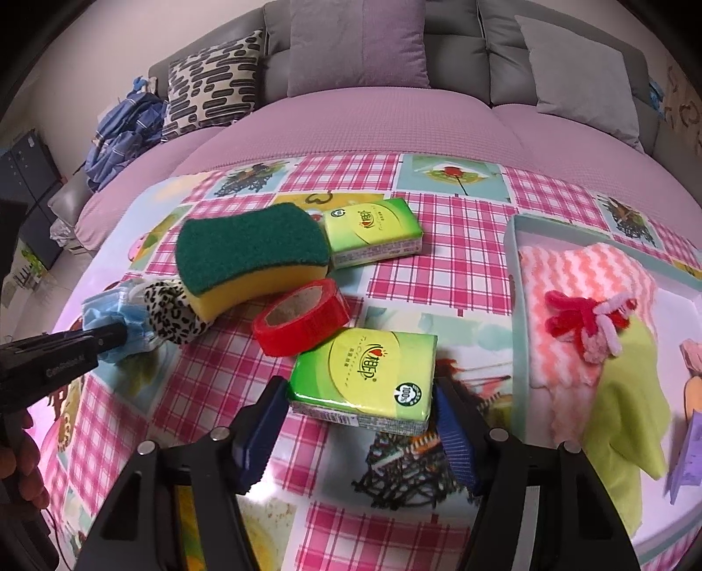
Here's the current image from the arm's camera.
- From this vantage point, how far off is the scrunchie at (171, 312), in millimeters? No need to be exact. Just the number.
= 150
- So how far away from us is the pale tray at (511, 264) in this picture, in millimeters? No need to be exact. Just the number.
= 153
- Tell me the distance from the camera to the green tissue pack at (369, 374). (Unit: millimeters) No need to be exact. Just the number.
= 111
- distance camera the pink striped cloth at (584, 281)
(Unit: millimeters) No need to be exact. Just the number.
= 137
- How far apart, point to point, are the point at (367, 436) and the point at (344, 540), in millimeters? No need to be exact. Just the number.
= 59
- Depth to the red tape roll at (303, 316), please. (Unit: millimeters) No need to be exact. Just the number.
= 121
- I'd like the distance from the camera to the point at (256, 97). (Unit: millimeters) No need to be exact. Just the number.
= 675
